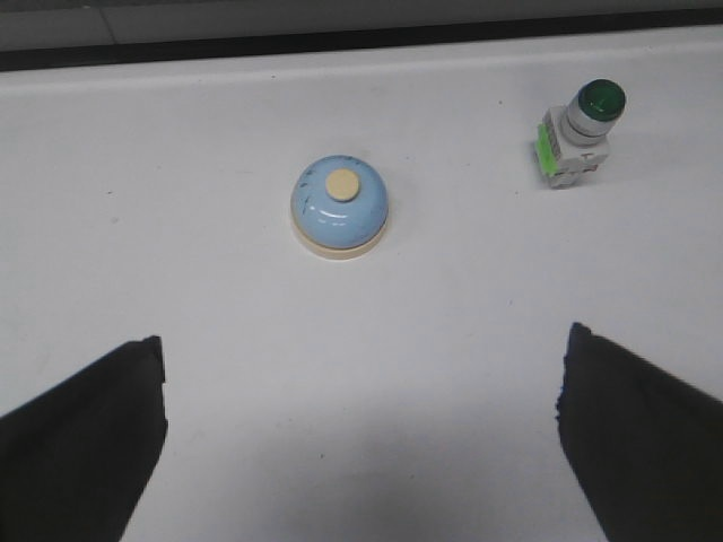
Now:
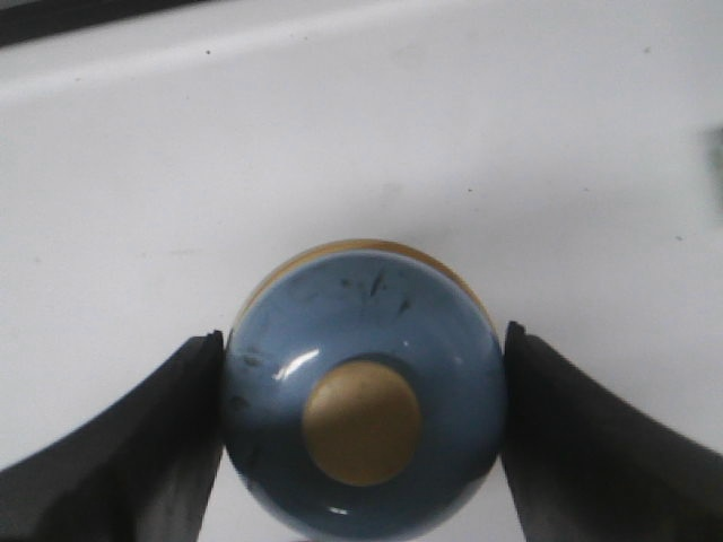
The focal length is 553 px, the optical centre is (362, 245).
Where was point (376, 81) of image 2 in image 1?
[361, 101]
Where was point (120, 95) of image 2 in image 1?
[221, 91]
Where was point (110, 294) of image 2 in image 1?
[200, 188]
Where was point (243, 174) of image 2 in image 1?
[284, 136]
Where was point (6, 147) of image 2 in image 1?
[152, 108]
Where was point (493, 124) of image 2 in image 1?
[421, 128]
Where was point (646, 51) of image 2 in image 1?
[501, 103]
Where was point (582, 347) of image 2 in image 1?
[462, 241]
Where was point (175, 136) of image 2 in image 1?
[249, 114]
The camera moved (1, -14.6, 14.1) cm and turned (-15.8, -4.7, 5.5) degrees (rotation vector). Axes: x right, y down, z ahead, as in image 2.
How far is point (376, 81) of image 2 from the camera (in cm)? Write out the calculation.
Same point in image 1: (361, 101)
Lens distortion: small
Corrected for the turn = (361, 101) rotated by (15.8, 4.7, -5.5) degrees = (386, -81)
Parallax in y = -81 - 81 = -162 px
Pixels from centre = -81 - 245 = -326 px
Depth = (focal length · move down - pixels from centre · move ahead) / parallax = (553 · (-14.6) - (-326) · 14.1) / (-162) = (-8073.8 - (-4596.6)) / (-162) = -3477.2 / (-162) = 21.5 cm
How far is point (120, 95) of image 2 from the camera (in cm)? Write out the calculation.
Same point in image 1: (221, 91)
Lens distortion: small
Corrected for the turn = (221, 91) rotated by (15.8, 4.7, -5.5) degrees = (231, -72)
Parallax in y = -72 - 95 = -167 px
Pixels from centre = -72 - 245 = -317 px
Depth = (focal length · move down - pixels from centre · move ahead) / parallax = (553 · (-14.6) - (-317) · 14.1) / (-167) = (-8073.8 - (-4469.7)) / (-167) = -3604.1 / (-167) = 21.6 cm
